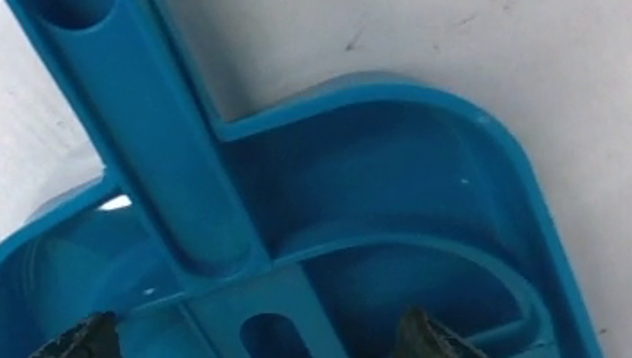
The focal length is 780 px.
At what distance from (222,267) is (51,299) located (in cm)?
4.6

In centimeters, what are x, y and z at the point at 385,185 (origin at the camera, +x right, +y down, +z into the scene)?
(1.3, 0.1, 15.2)

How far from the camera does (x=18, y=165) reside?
156mm

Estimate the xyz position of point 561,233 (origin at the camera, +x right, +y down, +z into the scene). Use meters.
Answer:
(0.052, 0.012, 0.170)

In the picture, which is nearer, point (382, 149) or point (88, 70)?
point (88, 70)

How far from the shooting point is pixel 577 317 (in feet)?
0.505

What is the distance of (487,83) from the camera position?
155 millimetres

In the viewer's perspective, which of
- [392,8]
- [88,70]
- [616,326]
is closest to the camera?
[88,70]

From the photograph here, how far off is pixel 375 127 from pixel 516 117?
3.1 centimetres

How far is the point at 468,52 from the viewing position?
0.501 ft

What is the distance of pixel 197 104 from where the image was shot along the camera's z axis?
12.9 cm

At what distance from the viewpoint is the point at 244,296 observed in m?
0.146

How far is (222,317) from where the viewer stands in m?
0.149

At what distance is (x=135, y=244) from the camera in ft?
0.505

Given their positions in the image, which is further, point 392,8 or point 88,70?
point 392,8

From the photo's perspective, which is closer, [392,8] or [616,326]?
[392,8]

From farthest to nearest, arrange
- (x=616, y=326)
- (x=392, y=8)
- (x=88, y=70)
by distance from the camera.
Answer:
(x=616, y=326) → (x=392, y=8) → (x=88, y=70)

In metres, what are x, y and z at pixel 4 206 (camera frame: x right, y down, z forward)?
(-0.067, 0.006, 0.159)

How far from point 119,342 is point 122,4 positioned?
67 millimetres

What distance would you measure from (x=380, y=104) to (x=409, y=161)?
1.2 centimetres

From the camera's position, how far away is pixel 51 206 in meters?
0.153

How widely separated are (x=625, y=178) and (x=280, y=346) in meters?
0.080

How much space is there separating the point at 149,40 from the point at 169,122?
1.4 cm
